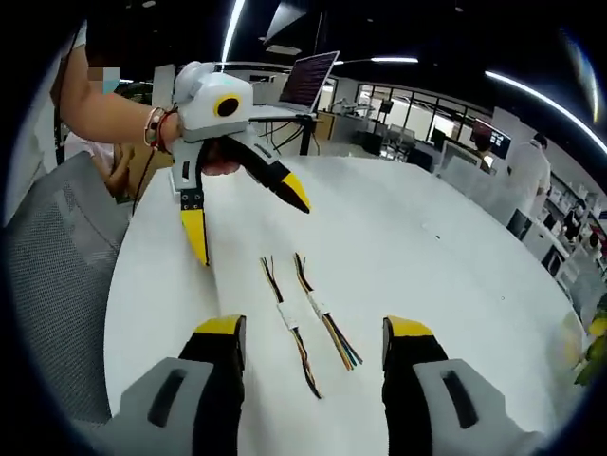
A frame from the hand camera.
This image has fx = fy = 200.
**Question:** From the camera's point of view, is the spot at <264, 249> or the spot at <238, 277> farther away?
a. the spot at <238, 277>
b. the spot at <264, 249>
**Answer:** b.

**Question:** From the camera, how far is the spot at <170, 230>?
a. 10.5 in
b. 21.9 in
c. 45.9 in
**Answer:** a.

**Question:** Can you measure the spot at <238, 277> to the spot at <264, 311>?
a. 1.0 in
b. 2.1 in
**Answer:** b.

